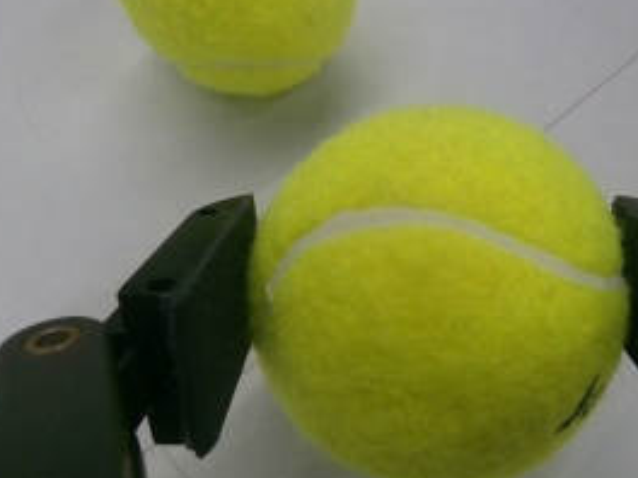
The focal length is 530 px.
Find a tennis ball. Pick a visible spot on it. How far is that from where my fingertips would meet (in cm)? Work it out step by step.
Where the fingertips would meet: at (421, 255), depth ≈ 10.8 cm
Tennis ball: at (438, 288), depth ≈ 7.8 cm
Forward = object depth - fingertip depth = 7.8 - 10.8 = -3.0 cm
Right of the fingertips ≈ 0.1 cm
Down from the fingertips ≈ 0.6 cm
Total distance = sqrt(forward^2 + right^2 + down^2) = sqrt((-3.0)^2 + 0.1^2 + 0.6^2) = 3.1 cm
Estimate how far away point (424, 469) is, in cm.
8.7
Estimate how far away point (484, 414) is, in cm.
8.1
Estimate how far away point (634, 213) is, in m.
0.099
